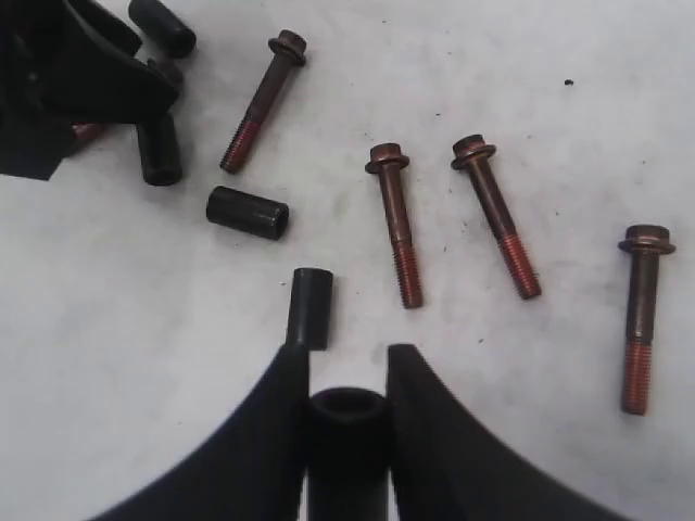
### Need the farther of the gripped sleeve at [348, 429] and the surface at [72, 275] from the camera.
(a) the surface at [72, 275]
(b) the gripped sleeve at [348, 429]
a

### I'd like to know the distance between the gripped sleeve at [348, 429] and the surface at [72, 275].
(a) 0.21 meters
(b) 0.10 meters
a

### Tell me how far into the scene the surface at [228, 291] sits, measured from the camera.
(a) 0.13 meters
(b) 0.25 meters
b

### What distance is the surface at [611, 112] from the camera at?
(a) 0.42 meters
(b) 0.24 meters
b

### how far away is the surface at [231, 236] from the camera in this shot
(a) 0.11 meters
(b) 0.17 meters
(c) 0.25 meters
c

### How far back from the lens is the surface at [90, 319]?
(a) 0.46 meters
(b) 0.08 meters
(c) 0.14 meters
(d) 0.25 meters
d

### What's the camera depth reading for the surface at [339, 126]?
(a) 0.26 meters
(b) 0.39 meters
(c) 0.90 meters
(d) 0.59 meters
a

